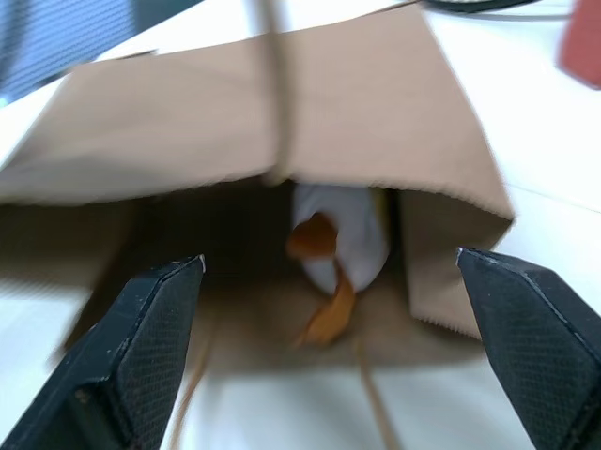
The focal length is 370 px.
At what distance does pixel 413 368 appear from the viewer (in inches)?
6.20

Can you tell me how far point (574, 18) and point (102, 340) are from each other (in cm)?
38.1

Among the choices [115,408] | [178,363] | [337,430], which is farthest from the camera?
[337,430]

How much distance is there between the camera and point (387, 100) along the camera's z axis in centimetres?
13.5

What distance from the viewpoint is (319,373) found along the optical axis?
16.5cm

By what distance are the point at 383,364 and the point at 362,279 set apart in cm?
3.8

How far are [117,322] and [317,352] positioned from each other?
0.122 m

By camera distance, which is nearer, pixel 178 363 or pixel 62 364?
pixel 62 364

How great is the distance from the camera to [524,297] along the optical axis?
7.2cm

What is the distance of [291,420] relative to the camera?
15.6cm

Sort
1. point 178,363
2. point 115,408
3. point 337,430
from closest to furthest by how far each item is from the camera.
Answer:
point 115,408 < point 178,363 < point 337,430

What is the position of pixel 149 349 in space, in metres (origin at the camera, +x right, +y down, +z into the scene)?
(-0.026, 0.022, 0.066)

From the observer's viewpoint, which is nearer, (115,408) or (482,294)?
(115,408)

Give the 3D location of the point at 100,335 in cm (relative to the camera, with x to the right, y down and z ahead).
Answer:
(-3.3, 1.9, 6.2)

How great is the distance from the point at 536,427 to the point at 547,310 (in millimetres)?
23

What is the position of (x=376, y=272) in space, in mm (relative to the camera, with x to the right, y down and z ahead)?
(37, 22, 170)

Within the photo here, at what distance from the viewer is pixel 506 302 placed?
7.8cm

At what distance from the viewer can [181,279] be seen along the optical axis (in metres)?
0.085

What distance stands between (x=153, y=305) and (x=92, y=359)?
1.4 centimetres

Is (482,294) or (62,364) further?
(482,294)

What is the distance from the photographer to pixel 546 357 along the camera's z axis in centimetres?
6.6

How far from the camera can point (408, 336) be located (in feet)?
0.547

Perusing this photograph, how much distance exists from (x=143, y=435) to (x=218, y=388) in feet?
0.365
